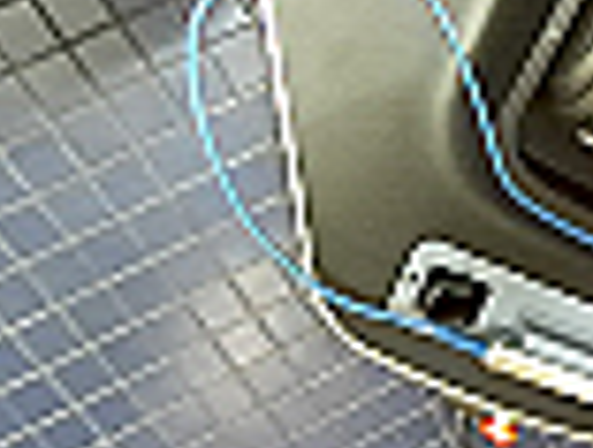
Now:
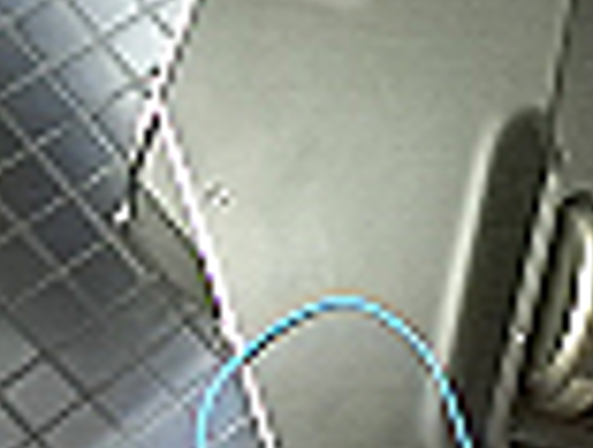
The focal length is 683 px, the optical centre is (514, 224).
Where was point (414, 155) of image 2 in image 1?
out of view
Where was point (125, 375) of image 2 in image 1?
[156, 9]
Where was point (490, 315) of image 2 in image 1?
[529, 6]
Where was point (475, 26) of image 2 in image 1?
out of view
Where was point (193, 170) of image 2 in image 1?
out of view
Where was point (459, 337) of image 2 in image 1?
[491, 22]
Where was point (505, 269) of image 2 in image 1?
out of view
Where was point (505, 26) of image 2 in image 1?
out of view
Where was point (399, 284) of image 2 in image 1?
out of view
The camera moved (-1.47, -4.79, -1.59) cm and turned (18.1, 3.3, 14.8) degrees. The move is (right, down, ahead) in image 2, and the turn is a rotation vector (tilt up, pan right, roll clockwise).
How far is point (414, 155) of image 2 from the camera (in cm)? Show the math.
In image 1: out of view, so can't triangulate
Estimated depth: about 42.4 cm
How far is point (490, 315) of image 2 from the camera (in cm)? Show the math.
In image 1: (529, 6)
Lens distortion: small
With the camera's turn undone = (529, 6) rotated by (-18.1, -3.3, -14.8) degrees = (463, 234)
Disparity in y = 234 - 315 = -81 px
Pixels from centre = 234 - 224 = 10 px
Depth = (focal length * move down - pixels from centre * move ahead) / disparity = (683 * (-4.79) - 10 * (-1.59)) / (-81) = (-3271.57 - (-15.9)) / (-81) = -3255.67 / (-81) = 40.2 cm
